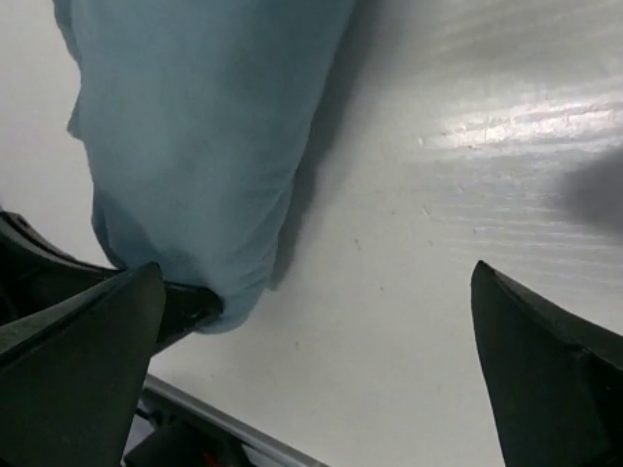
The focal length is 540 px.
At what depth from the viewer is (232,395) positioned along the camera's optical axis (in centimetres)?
43.9

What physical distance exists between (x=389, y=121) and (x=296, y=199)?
73mm

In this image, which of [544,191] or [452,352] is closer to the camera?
[544,191]

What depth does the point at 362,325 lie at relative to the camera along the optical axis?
0.831 ft

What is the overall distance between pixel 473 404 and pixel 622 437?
0.163 m

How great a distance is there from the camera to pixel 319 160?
216mm

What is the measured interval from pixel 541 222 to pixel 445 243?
0.039 metres

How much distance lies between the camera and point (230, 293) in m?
0.267

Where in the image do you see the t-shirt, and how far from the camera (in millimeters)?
[215, 92], 165 millimeters

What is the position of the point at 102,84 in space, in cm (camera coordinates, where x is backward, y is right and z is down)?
(-19.5, -7.6, -5.4)

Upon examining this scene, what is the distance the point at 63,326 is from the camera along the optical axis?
0.101 metres

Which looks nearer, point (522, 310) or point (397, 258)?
point (522, 310)

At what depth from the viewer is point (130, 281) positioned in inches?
5.21

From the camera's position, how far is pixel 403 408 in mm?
265

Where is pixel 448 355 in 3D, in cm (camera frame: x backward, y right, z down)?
(-22.0, 5.6, 5.0)

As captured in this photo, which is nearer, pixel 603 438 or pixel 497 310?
pixel 603 438

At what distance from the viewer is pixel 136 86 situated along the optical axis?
0.183 metres
